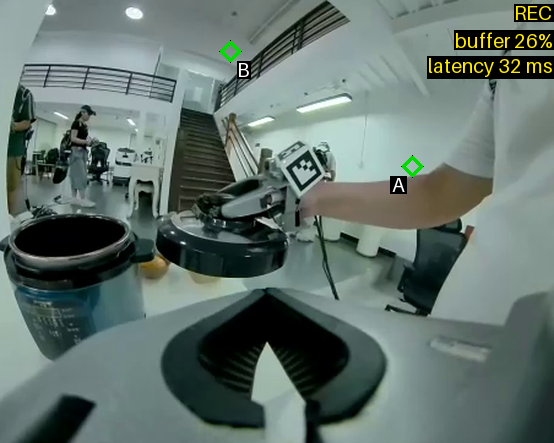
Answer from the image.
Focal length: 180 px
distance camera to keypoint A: 7 ft.
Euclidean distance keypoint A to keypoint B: 22 ft.
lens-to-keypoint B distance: 16 ft.
